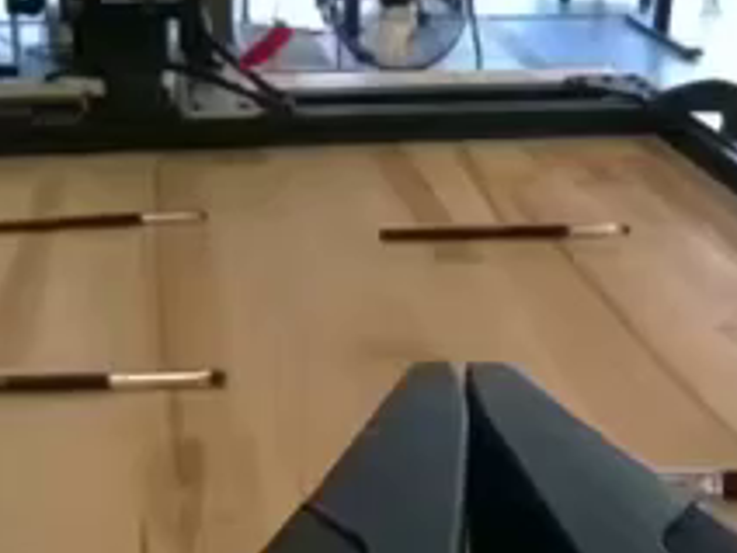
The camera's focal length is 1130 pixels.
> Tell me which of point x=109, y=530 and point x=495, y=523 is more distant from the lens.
Point x=109, y=530
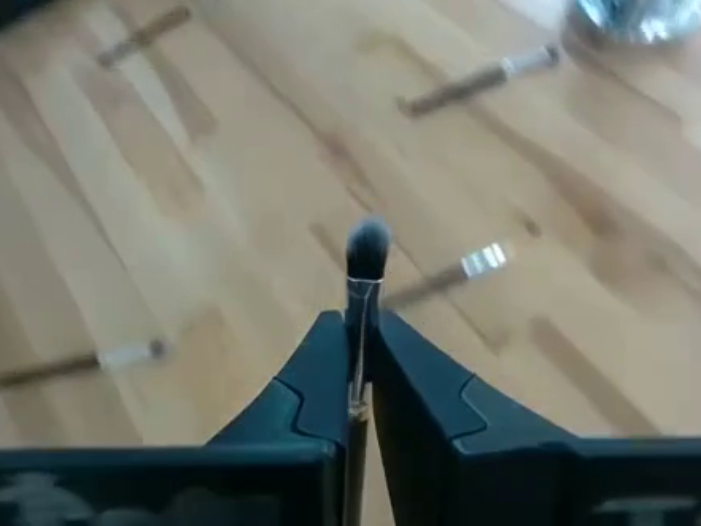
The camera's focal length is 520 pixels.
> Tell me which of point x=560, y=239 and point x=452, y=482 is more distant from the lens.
Point x=560, y=239
